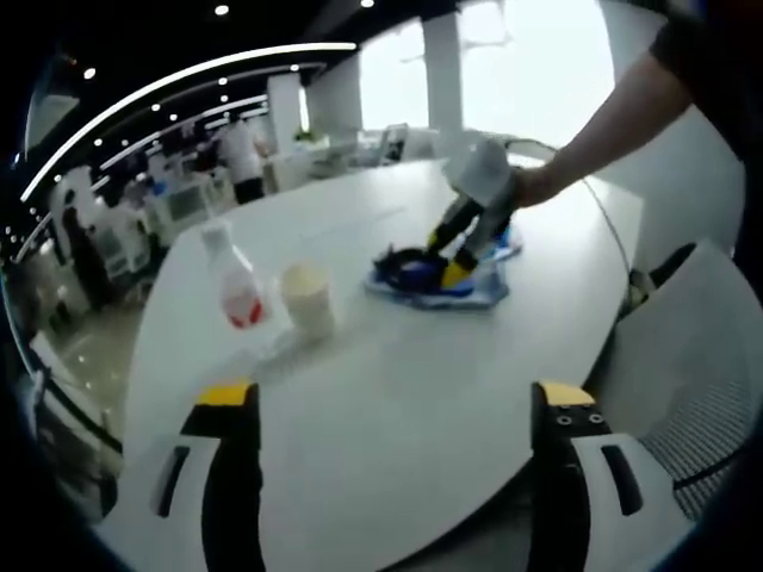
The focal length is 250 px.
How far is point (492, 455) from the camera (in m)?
0.177
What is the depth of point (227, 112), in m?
3.688
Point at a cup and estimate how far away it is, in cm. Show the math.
Position in the image: (303, 280)
Opposite edges: (300, 263), (313, 340)
Size in the image = √((313 − 300)² + (340 − 263)²) = 78 px
Real size ≈ 9.8 cm
Depth = focal length × real size ÷ size in the image = 250 × 9.8 ÷ 78 = 31.4 cm
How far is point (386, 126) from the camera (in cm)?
259.6
